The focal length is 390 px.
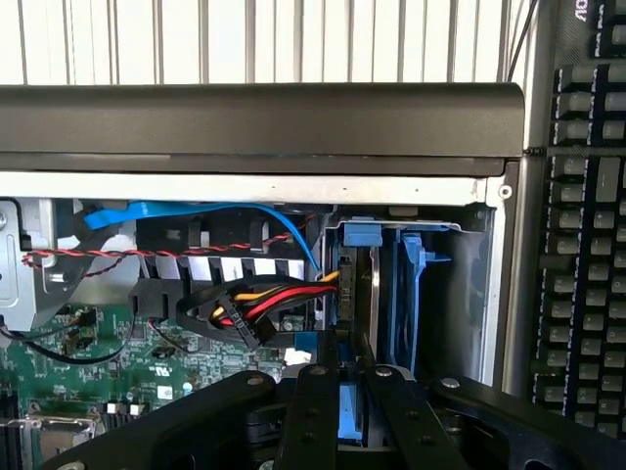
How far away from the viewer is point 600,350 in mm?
287

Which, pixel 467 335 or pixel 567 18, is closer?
pixel 467 335

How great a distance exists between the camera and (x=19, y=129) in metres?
0.161

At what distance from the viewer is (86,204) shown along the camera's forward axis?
191 mm

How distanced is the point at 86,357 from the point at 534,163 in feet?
1.361

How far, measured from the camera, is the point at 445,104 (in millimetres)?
145

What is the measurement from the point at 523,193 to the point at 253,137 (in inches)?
9.88

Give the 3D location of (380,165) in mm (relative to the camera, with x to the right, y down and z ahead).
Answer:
(27, -29, 150)

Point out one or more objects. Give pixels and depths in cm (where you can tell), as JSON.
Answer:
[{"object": "upright blue carrier", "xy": [411, 295], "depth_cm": 19.7}, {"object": "disk", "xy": [351, 416]}, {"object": "black keyboard", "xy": [582, 225], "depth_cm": 27.8}]

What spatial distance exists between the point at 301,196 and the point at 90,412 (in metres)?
0.327

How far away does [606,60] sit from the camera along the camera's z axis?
26.6 centimetres

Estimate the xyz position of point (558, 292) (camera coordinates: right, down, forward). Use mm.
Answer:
(183, 40, 284)

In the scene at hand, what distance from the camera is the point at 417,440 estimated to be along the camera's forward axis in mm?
69

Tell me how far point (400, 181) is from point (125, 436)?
12.0 cm

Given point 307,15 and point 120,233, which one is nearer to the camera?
point 120,233

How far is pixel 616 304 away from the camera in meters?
0.282

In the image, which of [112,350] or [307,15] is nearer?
[307,15]

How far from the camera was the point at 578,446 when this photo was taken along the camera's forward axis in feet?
0.231
